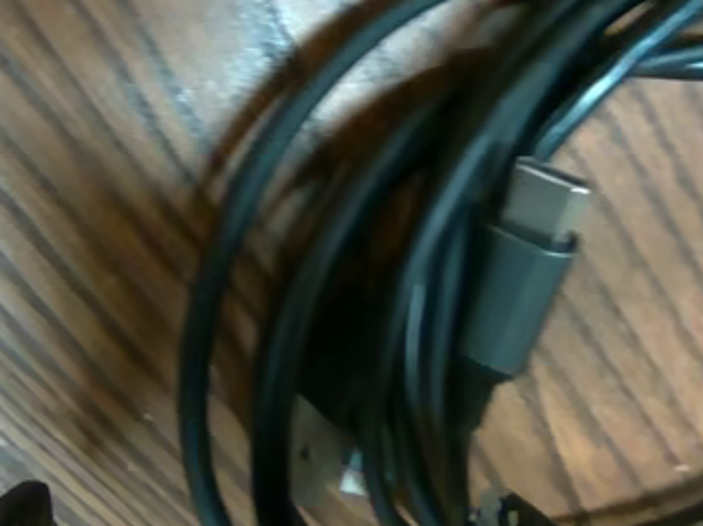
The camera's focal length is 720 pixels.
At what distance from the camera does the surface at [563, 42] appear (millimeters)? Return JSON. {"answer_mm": 95}
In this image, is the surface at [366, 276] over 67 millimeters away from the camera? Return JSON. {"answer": true}
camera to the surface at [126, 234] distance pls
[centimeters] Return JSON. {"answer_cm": 9.8}
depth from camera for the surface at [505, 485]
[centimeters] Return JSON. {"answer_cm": 13.8}
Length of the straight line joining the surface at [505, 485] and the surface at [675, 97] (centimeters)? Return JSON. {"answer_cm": 7.4}
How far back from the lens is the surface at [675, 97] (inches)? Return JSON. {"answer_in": 4.7}
